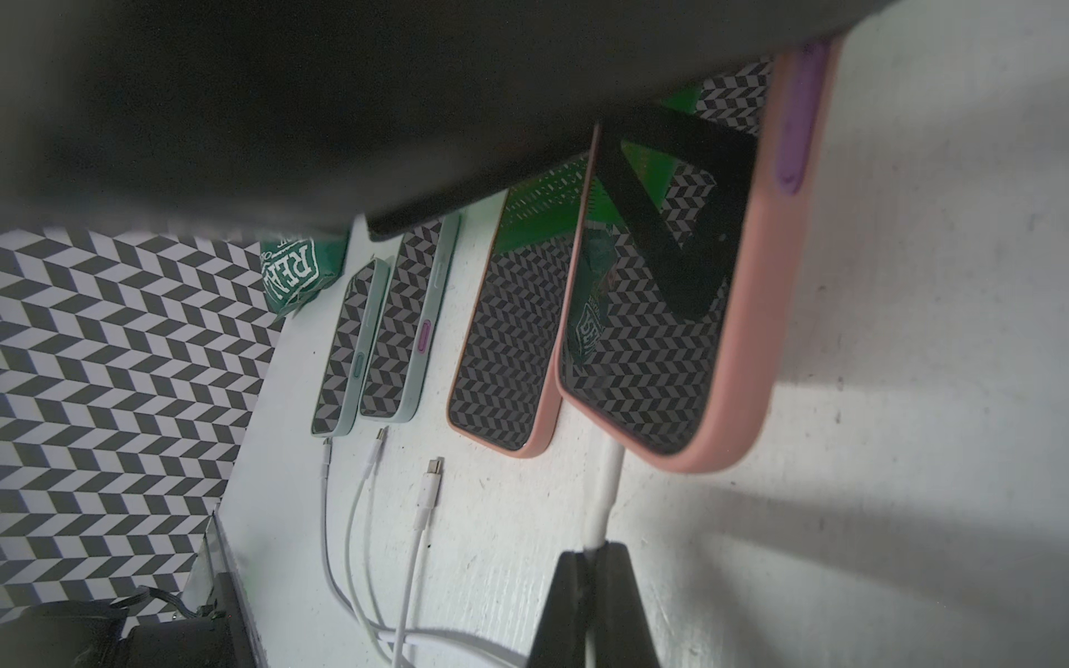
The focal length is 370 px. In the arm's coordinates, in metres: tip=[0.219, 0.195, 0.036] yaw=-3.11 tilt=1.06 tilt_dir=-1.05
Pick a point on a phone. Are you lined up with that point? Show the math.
Phone: at (362, 304)
Where the gripper would land if lowered vertically: (634, 551)
Error right in the image: about -0.205 m
Error up in the image: about 0.147 m
Image right, in the arm's axes = (cos(yaw), sin(yaw)) = (cos(-3.11), sin(-3.11)) = (-1.000, -0.032)
Image up, in the arm's axes = (-sin(yaw), cos(yaw)) = (0.032, -1.000)
Move = error right * image right + error up * image up = -0.205 * (-1.000, -0.032) + 0.147 * (0.032, -1.000) = (0.210, -0.140) m
Goal = tip + move = (0.219, 0.195) + (0.210, -0.140) = (0.429, 0.055) m
Length of the move = sqrt(0.210^2 + (-0.140)^2) = 0.252 m
Lined up (within 0.02 m)? 0.252 >= 0.02, so no
